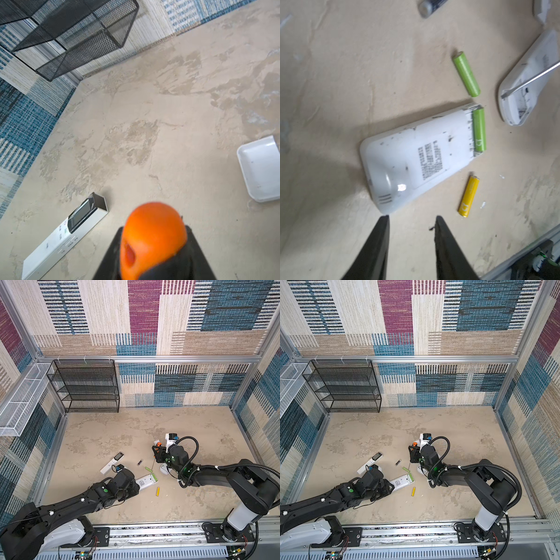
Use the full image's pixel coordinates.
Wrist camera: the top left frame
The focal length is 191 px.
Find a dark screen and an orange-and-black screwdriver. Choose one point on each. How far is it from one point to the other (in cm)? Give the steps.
Dark screen: pixel (80, 214), depth ≈ 26.8 cm
Orange-and-black screwdriver: pixel (150, 240), depth ≈ 6.2 cm
Difference in the image plane ≈ 12.7 cm
Depth difference = 26.8 - 6.2 = 20.6 cm
Distance = √(difference in the image plane² + depth difference²) = √(12.7² + 20.6²) = 24.2 cm
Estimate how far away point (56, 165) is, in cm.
44.8
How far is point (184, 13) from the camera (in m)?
0.43
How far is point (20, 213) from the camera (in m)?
0.43
